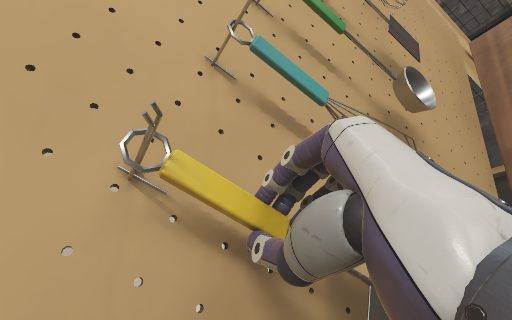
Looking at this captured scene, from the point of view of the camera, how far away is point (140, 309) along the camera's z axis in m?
0.178

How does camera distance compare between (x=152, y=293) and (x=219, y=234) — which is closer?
(x=152, y=293)

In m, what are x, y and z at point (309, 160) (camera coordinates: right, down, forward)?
(0.033, 0.000, 0.159)

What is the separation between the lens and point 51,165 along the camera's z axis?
18.3 cm

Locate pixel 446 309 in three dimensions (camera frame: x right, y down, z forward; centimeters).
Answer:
(4.3, 3.3, 5.9)

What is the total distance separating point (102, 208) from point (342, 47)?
464mm

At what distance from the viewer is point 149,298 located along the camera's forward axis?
183 mm

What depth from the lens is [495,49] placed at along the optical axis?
898 millimetres

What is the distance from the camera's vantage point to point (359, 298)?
28.0cm

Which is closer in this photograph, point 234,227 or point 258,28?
point 234,227

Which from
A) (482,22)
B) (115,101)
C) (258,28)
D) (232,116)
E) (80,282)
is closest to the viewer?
(80,282)

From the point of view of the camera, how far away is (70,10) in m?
0.234

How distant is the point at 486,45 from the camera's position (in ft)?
3.085

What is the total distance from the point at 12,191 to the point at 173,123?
0.402 ft

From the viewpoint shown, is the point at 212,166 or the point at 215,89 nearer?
the point at 212,166

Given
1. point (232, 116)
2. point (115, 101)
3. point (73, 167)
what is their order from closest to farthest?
point (73, 167)
point (115, 101)
point (232, 116)

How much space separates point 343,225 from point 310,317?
0.192 m

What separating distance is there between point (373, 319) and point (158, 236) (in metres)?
0.181

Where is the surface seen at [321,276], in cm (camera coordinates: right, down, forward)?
(2.7, 4.9, 11.0)

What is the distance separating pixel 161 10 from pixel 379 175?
0.300m

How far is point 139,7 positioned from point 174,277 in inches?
10.52

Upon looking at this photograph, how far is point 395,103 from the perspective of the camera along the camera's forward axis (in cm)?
50.6

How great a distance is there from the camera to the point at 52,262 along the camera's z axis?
16.4 cm
